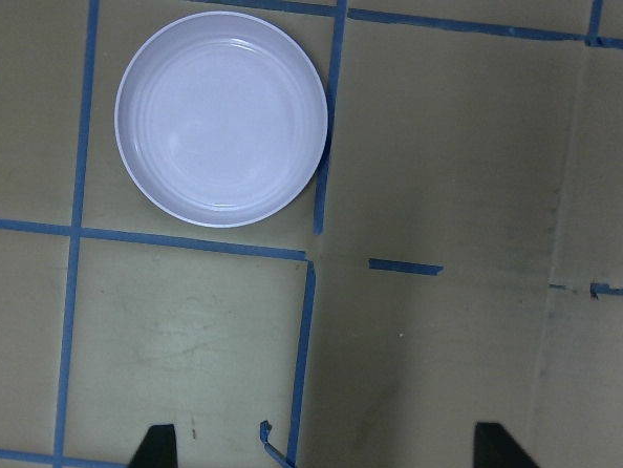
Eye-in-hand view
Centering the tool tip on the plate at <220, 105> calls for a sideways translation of 8.1 centimetres to the left.
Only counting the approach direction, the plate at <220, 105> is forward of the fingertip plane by 33.3 centimetres.
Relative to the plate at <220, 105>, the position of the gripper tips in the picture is lower.
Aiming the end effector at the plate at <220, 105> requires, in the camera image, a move up.
